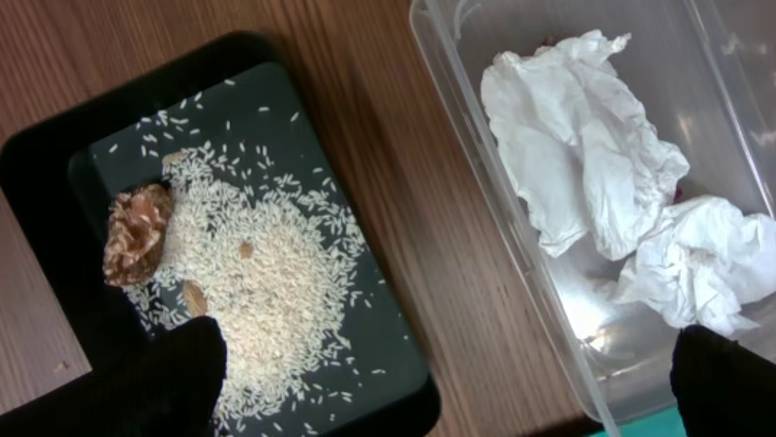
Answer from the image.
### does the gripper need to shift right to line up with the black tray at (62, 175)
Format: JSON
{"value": false}

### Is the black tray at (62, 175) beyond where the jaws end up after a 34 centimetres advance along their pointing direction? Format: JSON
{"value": false}

